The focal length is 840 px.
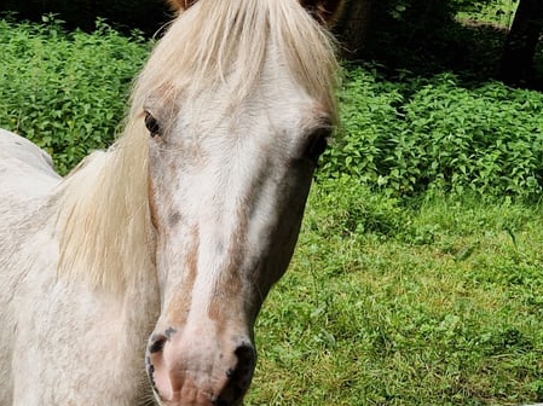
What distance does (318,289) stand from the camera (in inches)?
217

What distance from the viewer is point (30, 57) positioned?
29.2 ft

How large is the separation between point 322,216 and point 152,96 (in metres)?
4.97

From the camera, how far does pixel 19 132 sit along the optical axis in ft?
24.9

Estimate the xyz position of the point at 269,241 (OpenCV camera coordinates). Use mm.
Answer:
(-5, 74, 1626)

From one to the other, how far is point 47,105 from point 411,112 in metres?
3.45

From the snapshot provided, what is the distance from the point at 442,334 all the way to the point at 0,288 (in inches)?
129

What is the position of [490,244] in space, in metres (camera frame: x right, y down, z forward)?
(1.72, 0.33, 6.56)

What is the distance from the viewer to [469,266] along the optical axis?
20.1 ft

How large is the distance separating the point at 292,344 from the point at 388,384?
64 centimetres

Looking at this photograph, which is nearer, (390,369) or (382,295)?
(390,369)

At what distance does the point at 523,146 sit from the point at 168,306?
6.77 m

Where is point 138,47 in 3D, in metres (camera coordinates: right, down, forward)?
(-1.46, -1.70, 9.30)

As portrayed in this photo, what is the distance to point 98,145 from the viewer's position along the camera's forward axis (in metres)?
7.46

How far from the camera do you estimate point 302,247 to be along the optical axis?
622 cm

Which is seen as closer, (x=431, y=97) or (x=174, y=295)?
(x=174, y=295)

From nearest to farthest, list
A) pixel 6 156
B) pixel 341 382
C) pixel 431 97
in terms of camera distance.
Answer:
1. pixel 6 156
2. pixel 341 382
3. pixel 431 97

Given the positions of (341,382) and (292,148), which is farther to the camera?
(341,382)

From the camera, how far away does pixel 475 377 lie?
4.59m

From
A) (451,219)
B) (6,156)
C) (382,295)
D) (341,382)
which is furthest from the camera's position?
(451,219)

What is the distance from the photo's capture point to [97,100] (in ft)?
25.6

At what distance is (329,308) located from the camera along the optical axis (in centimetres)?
521

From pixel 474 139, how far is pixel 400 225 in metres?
1.66
